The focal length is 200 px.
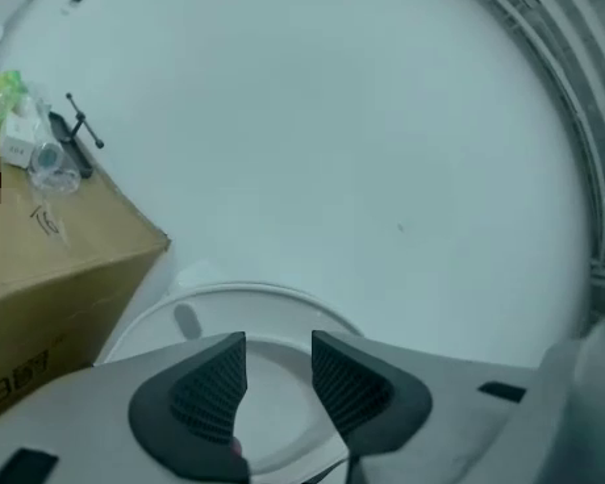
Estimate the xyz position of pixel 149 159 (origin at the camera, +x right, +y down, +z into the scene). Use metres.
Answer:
(-0.354, -0.194, 0.363)

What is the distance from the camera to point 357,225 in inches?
17.87

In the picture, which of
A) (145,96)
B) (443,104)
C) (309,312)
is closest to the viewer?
(309,312)

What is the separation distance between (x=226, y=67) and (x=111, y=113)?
0.34m

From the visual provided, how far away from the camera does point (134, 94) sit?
33.2cm

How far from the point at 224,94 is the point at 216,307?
18.13 inches

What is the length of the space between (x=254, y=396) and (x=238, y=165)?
1.373 ft

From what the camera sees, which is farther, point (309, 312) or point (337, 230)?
point (337, 230)

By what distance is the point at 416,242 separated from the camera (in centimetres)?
48.4

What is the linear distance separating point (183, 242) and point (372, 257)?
0.44 metres

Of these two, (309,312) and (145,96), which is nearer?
(309,312)

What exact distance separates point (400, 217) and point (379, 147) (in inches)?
6.89

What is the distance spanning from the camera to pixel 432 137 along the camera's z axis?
0.46 meters

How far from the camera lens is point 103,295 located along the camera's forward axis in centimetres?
24.3

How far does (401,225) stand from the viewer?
472 mm

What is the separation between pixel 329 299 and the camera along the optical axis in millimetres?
466

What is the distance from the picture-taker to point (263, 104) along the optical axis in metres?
0.39

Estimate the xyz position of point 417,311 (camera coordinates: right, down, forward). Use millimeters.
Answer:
(324, 192, 512)

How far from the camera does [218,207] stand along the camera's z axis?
404 millimetres

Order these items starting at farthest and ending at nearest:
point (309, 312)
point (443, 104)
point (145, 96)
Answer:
point (443, 104) > point (145, 96) > point (309, 312)

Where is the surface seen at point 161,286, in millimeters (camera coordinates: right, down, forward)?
(-337, 109, 403)

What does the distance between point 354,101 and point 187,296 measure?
0.53m
